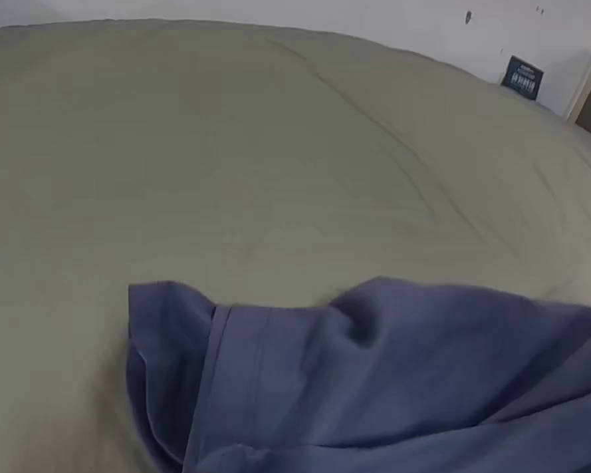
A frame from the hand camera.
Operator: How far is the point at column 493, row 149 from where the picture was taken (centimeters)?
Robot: Depth: 55 centimetres.
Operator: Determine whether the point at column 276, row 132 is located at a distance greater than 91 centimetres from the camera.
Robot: no
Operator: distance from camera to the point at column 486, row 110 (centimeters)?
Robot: Looks like 74 centimetres.
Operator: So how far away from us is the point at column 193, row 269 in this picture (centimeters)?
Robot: Around 23 centimetres.
